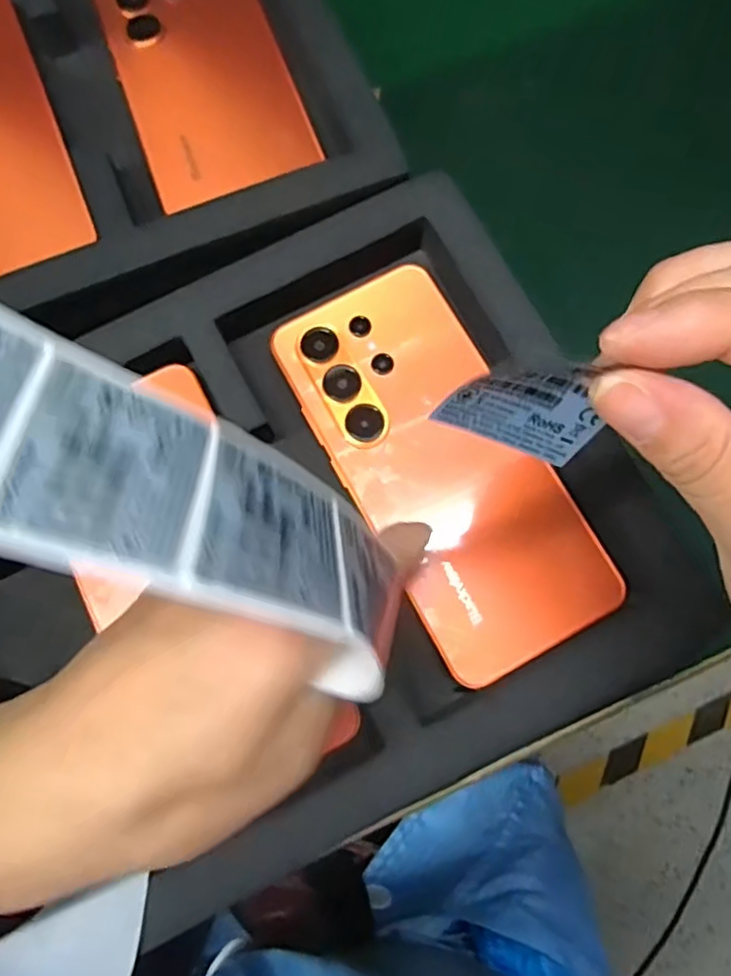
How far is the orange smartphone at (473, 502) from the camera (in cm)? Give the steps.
Opposite edges: (341, 294), (549, 651)
Physical size across the line of sight ≈ 17.0 cm
Apparent size = √((549 − 341)² + (651 − 294)²) = 413 px
Focal length ≈ 650 px
Distance = focal length × physical size ÷ apparent size = 650 × 17.0 ÷ 413 = 26.8 cm
